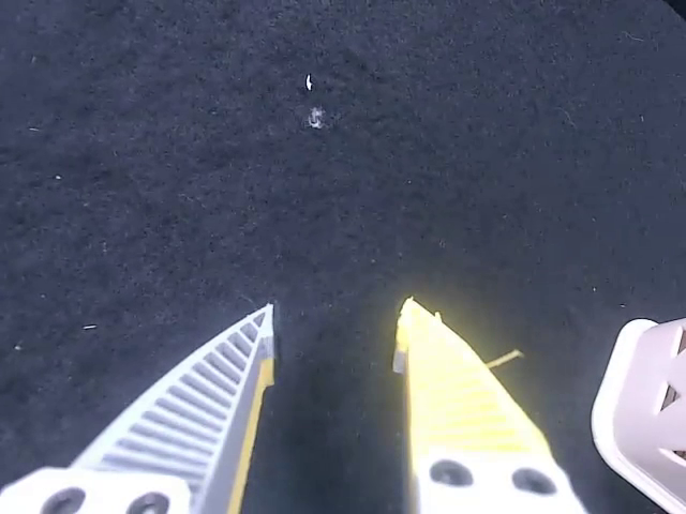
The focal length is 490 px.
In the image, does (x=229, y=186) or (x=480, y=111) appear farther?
(x=480, y=111)

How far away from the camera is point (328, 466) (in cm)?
16.3

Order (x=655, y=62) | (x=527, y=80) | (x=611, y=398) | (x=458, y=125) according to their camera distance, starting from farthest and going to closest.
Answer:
(x=655, y=62), (x=527, y=80), (x=458, y=125), (x=611, y=398)

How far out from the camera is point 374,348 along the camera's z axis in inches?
7.09

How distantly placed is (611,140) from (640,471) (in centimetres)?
16.3

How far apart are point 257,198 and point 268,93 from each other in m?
0.046

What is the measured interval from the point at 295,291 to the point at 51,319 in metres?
0.077

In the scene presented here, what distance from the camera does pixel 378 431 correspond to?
0.172 m

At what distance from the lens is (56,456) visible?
0.457ft

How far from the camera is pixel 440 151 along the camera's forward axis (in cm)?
21.8

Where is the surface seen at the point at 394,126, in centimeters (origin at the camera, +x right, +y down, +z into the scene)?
(2.8, -5.4, 21.4)

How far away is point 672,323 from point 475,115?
124 mm

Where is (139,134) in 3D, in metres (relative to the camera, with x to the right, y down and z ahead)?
(-0.068, -0.041, 0.174)

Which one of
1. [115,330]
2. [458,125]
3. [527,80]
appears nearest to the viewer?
[115,330]

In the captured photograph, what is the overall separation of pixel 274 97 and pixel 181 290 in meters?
0.087

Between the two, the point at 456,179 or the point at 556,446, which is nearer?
the point at 556,446

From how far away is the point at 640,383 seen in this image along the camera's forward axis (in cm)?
19.7

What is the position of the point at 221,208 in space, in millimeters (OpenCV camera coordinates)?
(-40, -15, 177)

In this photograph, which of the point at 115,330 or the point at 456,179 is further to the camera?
the point at 456,179

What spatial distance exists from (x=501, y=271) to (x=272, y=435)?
116 mm

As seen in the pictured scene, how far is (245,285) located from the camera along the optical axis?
0.172 meters

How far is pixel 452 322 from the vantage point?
19.4cm

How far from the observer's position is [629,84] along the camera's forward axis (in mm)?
280
